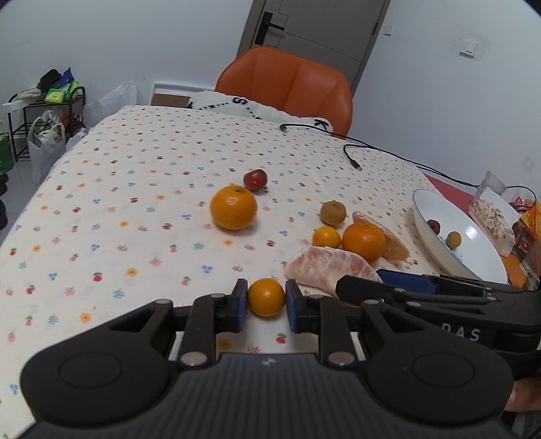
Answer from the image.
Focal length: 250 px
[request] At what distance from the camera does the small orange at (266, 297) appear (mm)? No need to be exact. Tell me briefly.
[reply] The depth of the small orange at (266, 297) is 146 millimeters.
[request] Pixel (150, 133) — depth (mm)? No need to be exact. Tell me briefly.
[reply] Pixel (150, 133) is at a depth of 318 millimeters.
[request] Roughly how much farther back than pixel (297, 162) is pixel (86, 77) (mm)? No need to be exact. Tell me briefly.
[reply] In this image, pixel (86, 77) is behind pixel (297, 162) by roughly 770 millimeters.
